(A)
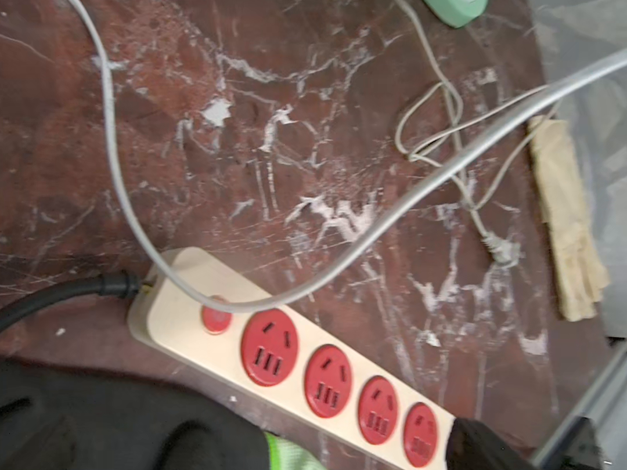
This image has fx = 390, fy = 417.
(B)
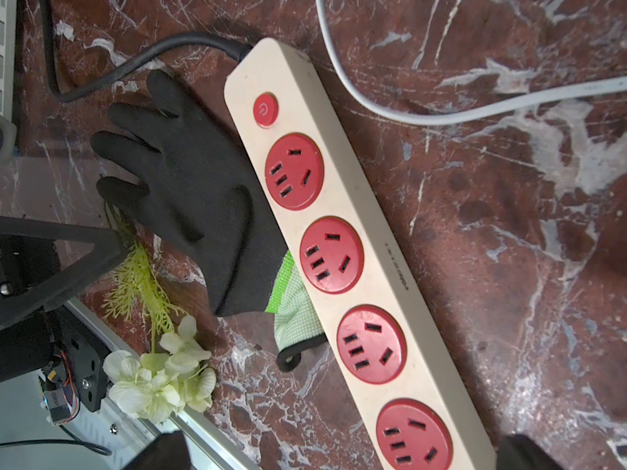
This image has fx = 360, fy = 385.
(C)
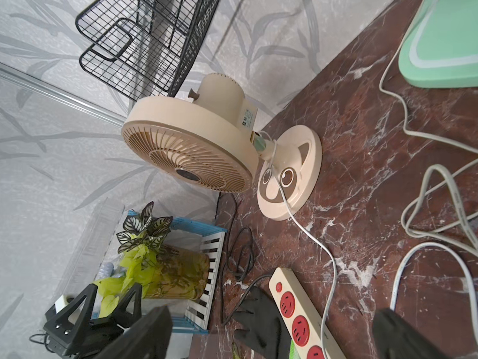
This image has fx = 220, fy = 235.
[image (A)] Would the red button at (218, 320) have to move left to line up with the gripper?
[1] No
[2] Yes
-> 1
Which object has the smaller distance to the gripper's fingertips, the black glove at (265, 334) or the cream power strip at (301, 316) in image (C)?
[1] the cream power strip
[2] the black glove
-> 1
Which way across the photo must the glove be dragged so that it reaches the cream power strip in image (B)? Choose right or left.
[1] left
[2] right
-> 2
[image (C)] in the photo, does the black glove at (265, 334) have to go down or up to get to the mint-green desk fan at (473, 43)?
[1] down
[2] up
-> 2
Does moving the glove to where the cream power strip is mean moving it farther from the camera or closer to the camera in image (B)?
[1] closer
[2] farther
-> 1
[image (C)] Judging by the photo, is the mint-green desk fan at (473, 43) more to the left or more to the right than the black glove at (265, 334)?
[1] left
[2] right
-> 2
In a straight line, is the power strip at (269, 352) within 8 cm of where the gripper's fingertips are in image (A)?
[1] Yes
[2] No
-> 2
